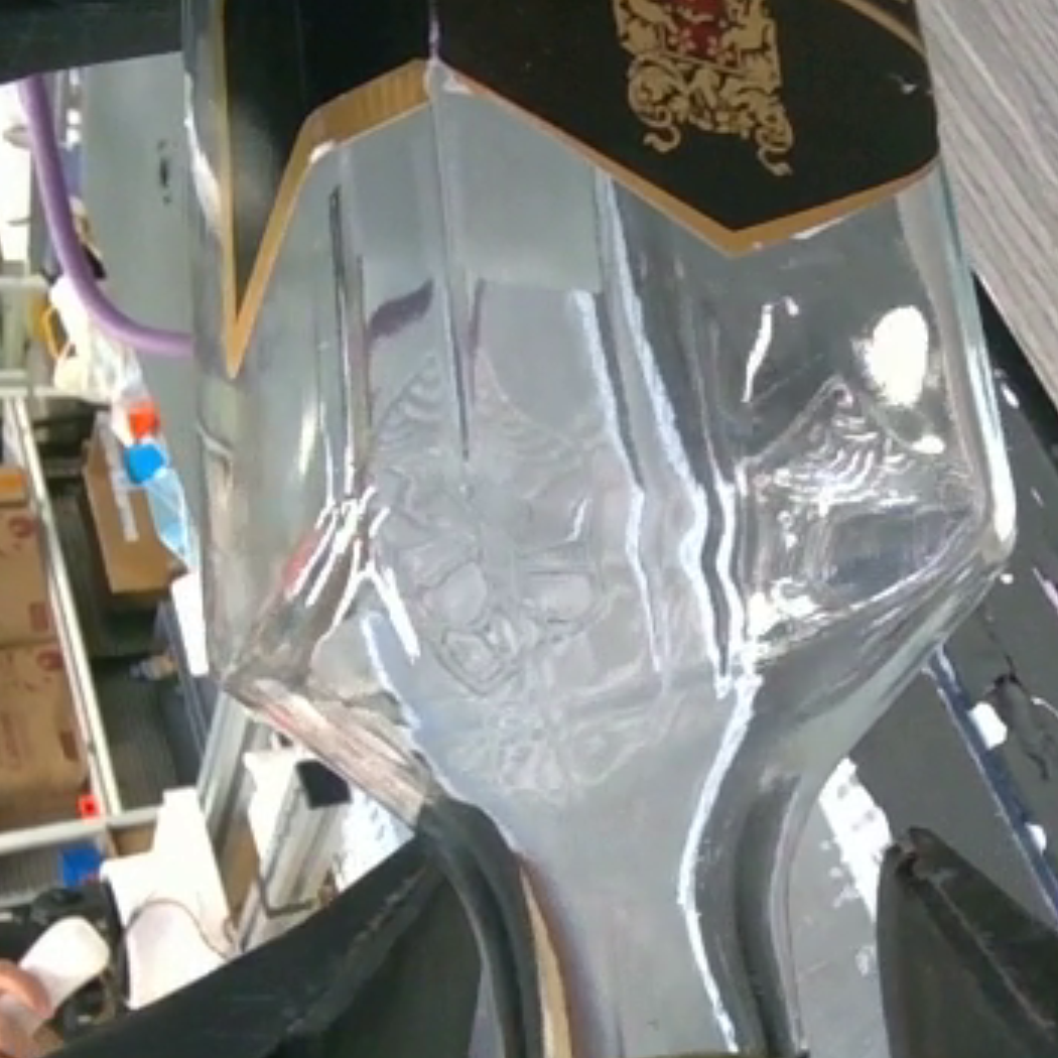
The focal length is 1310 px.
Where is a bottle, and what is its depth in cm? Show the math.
Location: (606, 488)
Edge pixels: (223, 673), (924, 656)
Size in pixels = √((924 - 223)² + (673 - 656)²) = 701 px
Physical size ≈ 6.3 cm
Depth = focal length × physical size / size in pixels = 1310 × 6.3 / 701 = 11.8 cm
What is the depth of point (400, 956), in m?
0.103
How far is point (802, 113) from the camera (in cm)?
11.3
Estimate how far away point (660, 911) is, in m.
0.112
